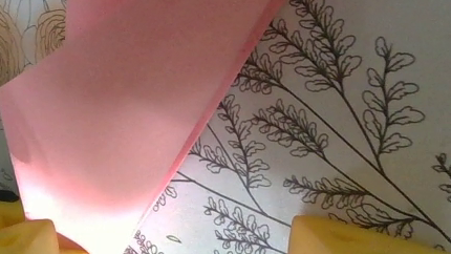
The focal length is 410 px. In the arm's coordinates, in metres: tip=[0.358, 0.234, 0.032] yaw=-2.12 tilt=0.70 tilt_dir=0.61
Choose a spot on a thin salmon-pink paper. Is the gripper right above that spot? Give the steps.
Thin salmon-pink paper: at (104, 121)
Where the gripper would land: (216, 206)
Error right in the image ≈ -0.027 m
Error up in the image ≈ 0.022 m
Image right, in the arm's axes = (cos(yaw), sin(yaw)) = (cos(-2.12), sin(-2.12)) = (-0.522, -0.853)
Image up, in the arm's axes = (-sin(yaw), cos(yaw)) = (0.853, -0.522)
Move = error right · image right + error up · image up = -0.027 · (-0.522, -0.853) + 0.022 · (0.853, -0.522) = (0.033, 0.012) m
New position = tip + move = (0.358, 0.234) + (0.033, 0.012) = (0.391, 0.246) m
Length of the move = √(0.033² + 0.012²) = 0.035 m
Lined up (within 0.02 m)? 0.035 ≥ 0.02, so no
